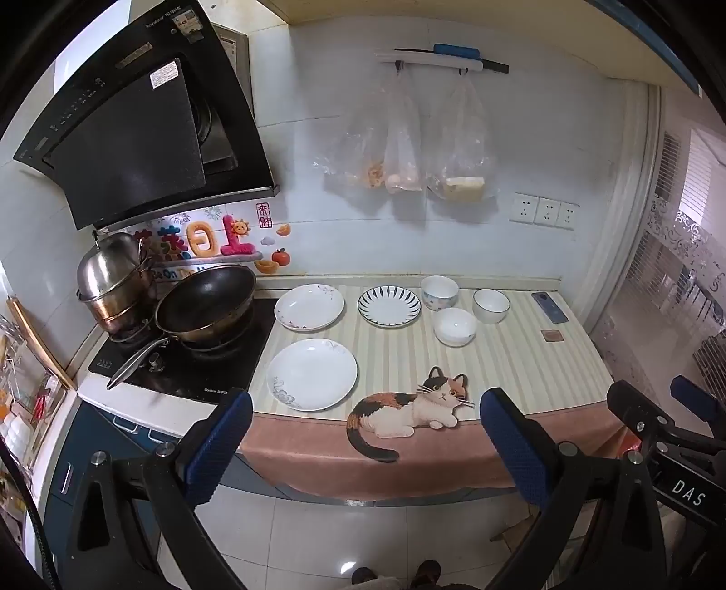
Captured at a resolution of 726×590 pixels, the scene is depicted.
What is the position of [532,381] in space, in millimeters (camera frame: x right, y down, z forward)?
(423, 182, 593)

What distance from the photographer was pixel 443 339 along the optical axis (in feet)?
2.255

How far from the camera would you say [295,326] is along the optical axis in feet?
2.522

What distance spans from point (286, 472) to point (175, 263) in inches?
32.69

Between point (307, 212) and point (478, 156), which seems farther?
point (307, 212)

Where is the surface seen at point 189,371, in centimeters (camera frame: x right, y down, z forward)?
(-47.5, 16.9, 63.6)

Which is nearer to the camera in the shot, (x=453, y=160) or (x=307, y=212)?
(x=453, y=160)

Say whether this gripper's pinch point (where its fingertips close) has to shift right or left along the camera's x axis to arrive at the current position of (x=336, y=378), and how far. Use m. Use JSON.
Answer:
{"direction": "left", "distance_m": 0.066}

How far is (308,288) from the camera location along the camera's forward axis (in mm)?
868

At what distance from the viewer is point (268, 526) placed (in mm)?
897

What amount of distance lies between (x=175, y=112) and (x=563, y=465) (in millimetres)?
690

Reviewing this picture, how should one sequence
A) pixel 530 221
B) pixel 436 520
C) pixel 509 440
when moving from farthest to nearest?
pixel 436 520, pixel 530 221, pixel 509 440

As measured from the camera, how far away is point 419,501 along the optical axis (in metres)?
0.898

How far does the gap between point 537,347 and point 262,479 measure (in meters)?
0.911

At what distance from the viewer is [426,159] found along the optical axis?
611mm

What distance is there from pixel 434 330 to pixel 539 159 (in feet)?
1.919

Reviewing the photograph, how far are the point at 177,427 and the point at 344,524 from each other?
84.8cm

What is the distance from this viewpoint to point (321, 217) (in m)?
0.766

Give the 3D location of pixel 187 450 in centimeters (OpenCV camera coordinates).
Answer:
(-5.9, 4.7, 7.0)

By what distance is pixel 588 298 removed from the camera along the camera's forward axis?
728 millimetres

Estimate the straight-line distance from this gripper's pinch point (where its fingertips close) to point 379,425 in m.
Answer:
0.456

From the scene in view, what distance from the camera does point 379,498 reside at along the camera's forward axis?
583 mm

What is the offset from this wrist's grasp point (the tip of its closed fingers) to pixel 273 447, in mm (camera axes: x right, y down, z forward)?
(-186, 247, 365)

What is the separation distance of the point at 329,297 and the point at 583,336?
2.745ft

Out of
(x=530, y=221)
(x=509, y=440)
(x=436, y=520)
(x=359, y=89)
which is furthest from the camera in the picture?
(x=436, y=520)

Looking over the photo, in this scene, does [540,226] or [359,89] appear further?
[540,226]

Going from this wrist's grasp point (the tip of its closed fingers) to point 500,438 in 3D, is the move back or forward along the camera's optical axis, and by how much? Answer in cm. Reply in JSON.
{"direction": "back", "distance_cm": 3.5}
